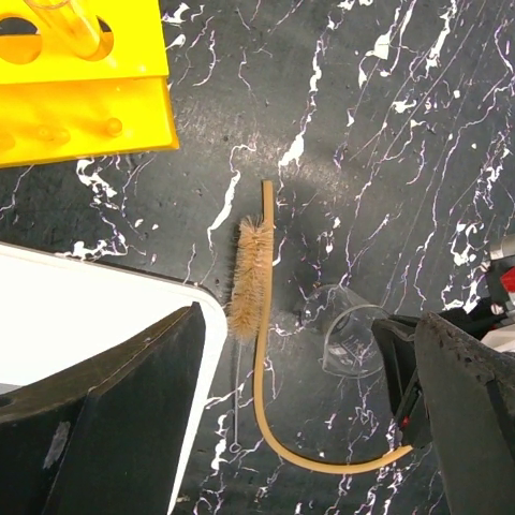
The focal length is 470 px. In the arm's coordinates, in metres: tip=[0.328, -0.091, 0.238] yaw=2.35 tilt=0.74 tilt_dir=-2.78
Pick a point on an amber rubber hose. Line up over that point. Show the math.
Amber rubber hose: pixel (339, 469)
Spot straight below the gripper: (207, 227)
Offset right in the picture ≈ 0.113 m
Offset up in the picture ≈ -0.237 m
Picture right, in the arm's axes = (cos(yaw), sin(yaw)) = (cos(2.35), sin(2.35)) = (-0.703, 0.711)
Picture up, in the arm's axes = (-sin(yaw), cos(yaw)) = (-0.711, -0.703)
Move = offset right · picture right + offset up · picture up = 0.113 · (-0.703, 0.711) + (-0.237) · (-0.711, -0.703) = (0.089, 0.247) m
Goal = tip + move = (0.328, -0.091) + (0.089, 0.247) = (0.417, 0.156) m
Length of the move = √(0.089² + 0.247²) = 0.263 m
Lined up before moving (within 0.02 m)? 0.263 ≥ 0.02, so no
